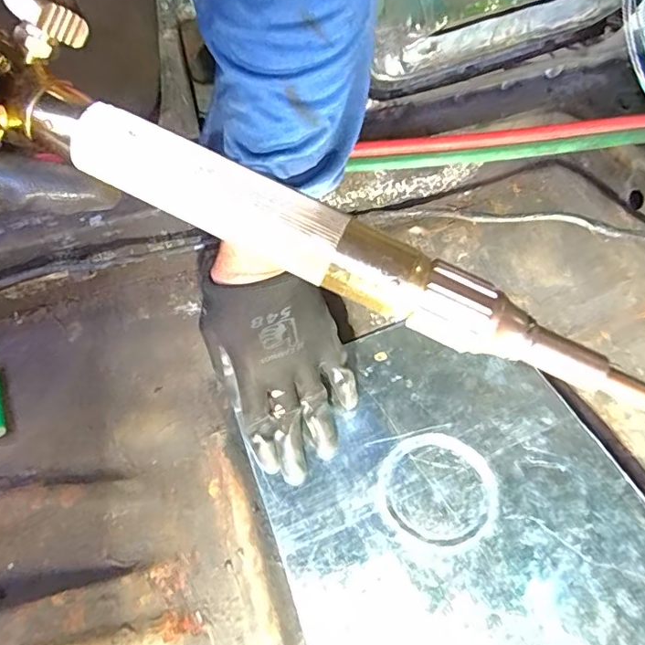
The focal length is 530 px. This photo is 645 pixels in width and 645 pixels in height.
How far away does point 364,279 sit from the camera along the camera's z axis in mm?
178

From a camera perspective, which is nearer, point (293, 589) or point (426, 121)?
point (293, 589)

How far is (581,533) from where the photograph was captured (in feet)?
1.331

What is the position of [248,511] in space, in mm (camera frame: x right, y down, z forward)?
(-60, 147, 428)

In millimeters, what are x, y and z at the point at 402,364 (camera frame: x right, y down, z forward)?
(74, 37, 503)

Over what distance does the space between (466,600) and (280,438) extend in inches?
6.86

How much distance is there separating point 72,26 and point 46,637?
0.344 metres

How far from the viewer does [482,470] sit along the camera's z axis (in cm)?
44.2

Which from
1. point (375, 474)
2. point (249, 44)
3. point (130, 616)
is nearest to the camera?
point (249, 44)

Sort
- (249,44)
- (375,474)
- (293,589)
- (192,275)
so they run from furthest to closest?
(192,275) → (375,474) → (293,589) → (249,44)

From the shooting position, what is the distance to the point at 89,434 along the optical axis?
428mm

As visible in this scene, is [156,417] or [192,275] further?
[192,275]

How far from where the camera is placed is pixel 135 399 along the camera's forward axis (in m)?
0.458

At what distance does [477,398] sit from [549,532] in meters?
0.115

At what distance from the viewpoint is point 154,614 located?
0.370 meters

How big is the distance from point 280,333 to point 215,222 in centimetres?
22.9

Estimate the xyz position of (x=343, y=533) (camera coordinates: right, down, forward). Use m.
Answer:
(0.015, 0.161, 0.423)

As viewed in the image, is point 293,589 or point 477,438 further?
point 477,438

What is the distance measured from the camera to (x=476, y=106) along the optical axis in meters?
0.546

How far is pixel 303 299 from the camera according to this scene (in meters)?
0.439

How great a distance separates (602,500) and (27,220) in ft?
1.749

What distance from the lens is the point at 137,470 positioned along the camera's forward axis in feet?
1.425

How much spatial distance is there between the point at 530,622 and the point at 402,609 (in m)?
0.085
